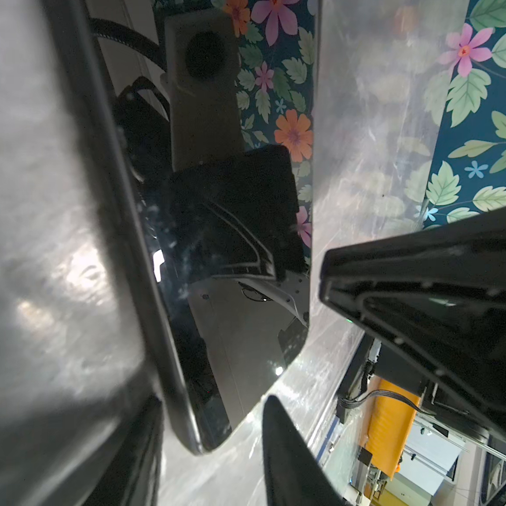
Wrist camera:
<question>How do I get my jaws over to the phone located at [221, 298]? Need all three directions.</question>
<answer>3 millimetres to the right, 36 millimetres up and 9 millimetres forward from the fingertips.</answer>
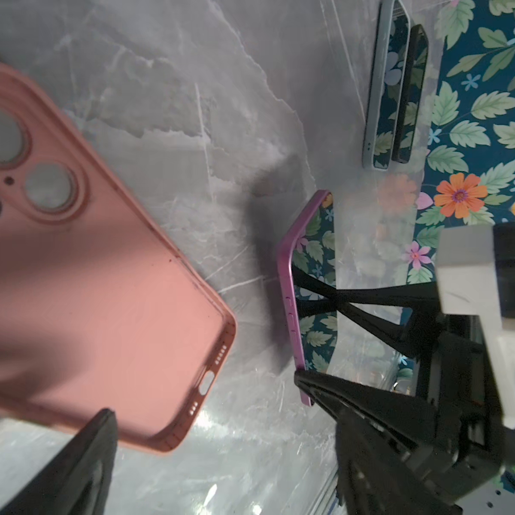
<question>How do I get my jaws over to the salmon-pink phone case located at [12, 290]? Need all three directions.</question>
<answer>67 millimetres to the left, 39 millimetres up and 16 millimetres forward from the fingertips.</answer>
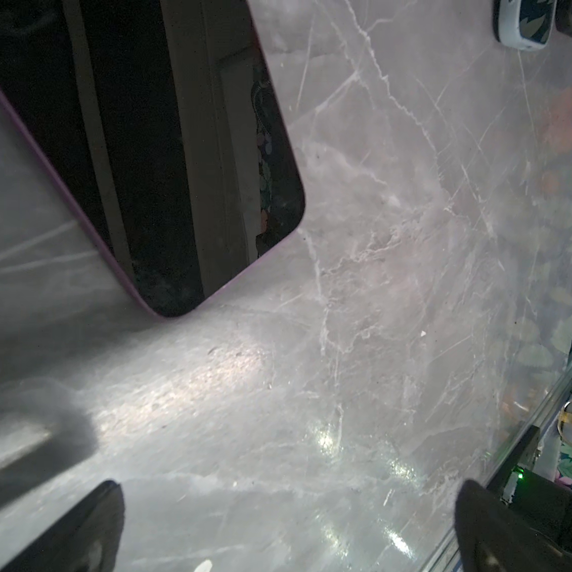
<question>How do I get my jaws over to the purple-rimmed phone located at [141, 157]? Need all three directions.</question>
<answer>41 millimetres to the left, 80 millimetres up and 41 millimetres forward from the fingertips.</answer>
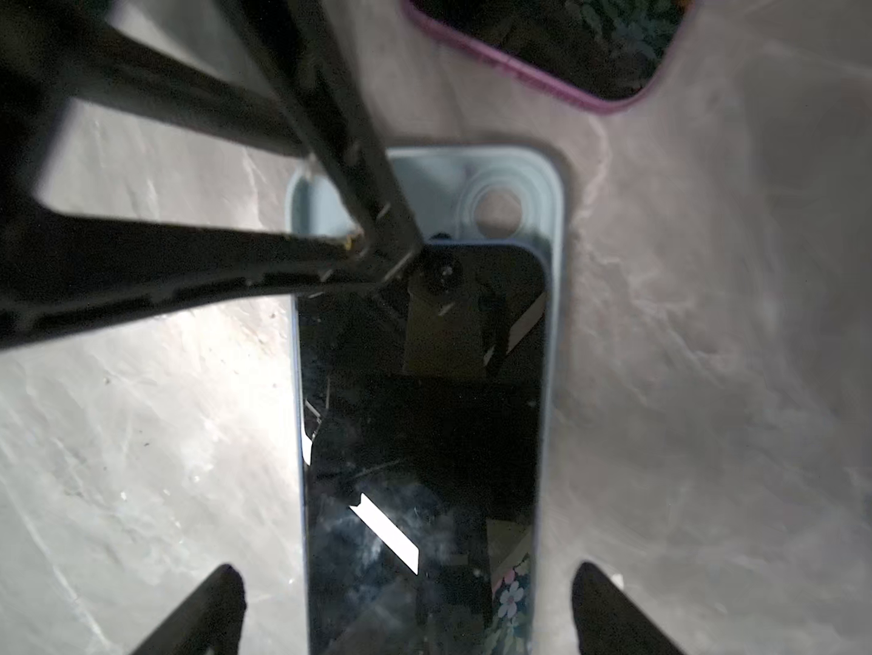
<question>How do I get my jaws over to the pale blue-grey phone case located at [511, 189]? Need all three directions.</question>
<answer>34 millimetres to the right, 74 millimetres up and 62 millimetres forward from the fingertips.</answer>
